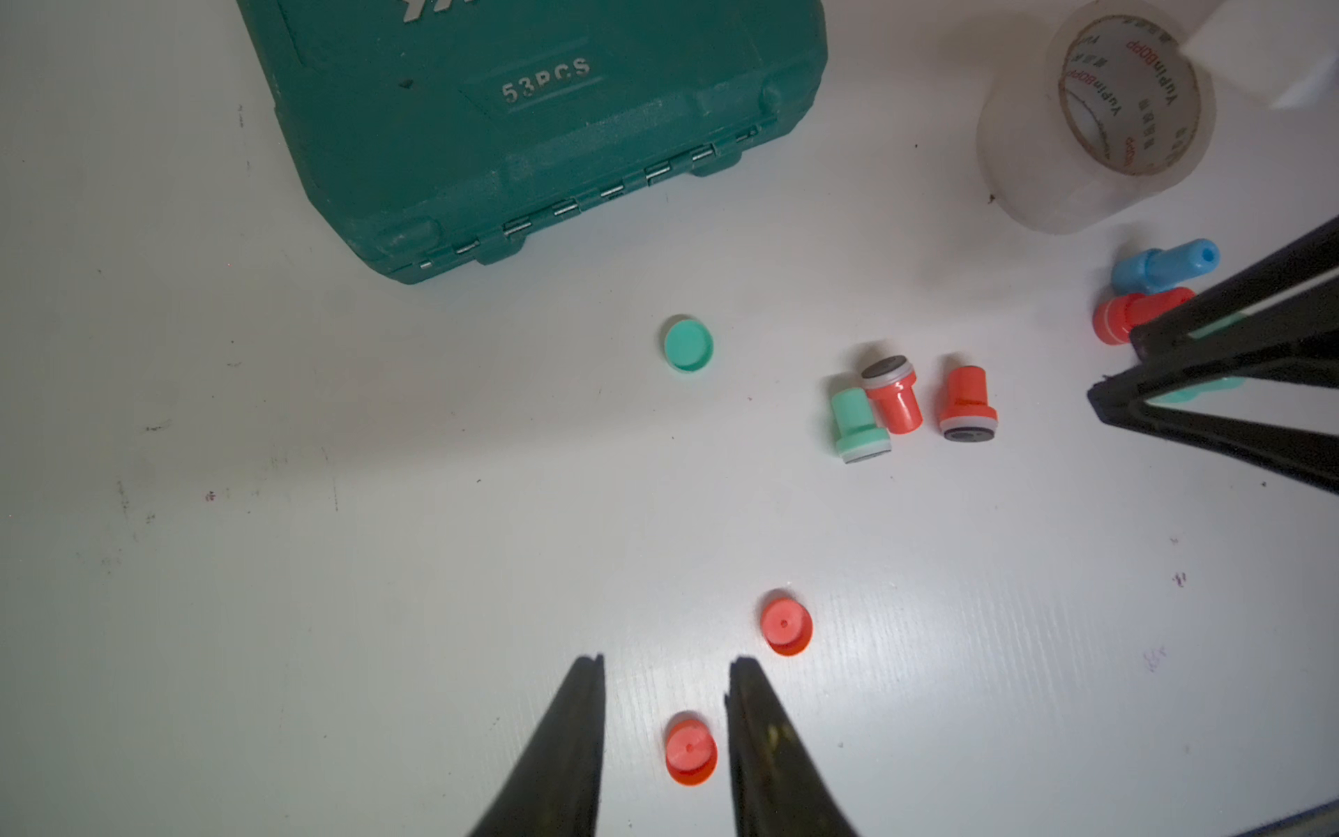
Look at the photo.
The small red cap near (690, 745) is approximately 26 millimeters in width.
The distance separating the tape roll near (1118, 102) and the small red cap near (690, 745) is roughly 415 millimeters.
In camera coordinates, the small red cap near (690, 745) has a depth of 238 millimeters.
